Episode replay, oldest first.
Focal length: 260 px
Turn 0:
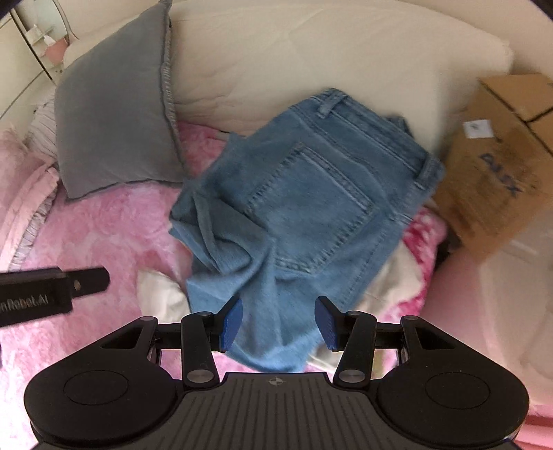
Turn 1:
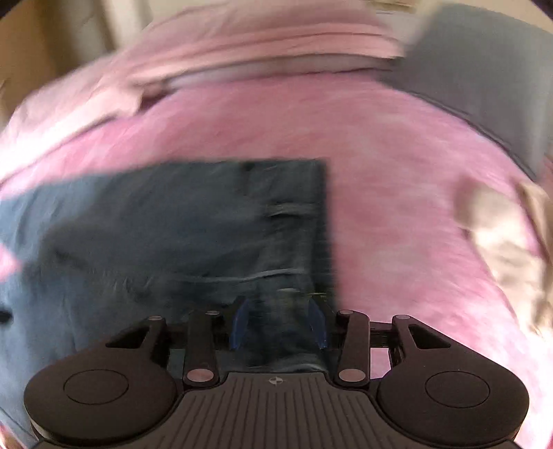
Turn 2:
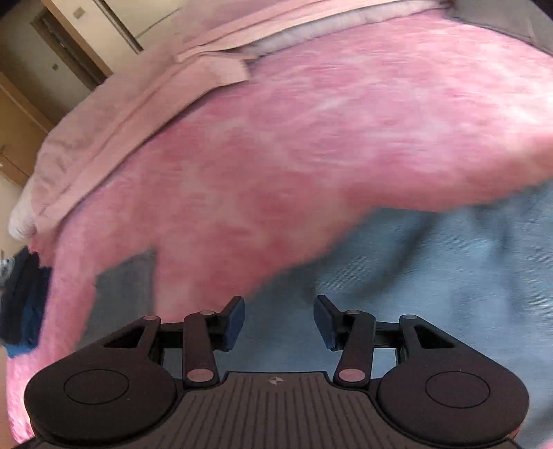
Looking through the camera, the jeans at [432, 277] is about 17.4 cm away.
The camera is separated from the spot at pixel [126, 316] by 30.6 cm.
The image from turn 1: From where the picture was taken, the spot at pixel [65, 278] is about 20.9 cm away.
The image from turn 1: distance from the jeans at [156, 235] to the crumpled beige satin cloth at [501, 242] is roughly 36.7 cm
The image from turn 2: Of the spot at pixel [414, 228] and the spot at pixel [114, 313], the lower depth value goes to the spot at pixel [414, 228].
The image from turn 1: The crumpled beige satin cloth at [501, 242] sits 19.2 cm from the camera.
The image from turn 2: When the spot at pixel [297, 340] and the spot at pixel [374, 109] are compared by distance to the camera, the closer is the spot at pixel [297, 340].
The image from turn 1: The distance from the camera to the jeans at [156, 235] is 25.8 cm.
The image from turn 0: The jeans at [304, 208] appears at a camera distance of 26.9 cm.
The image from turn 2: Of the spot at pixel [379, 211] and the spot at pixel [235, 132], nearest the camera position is the spot at pixel [379, 211].
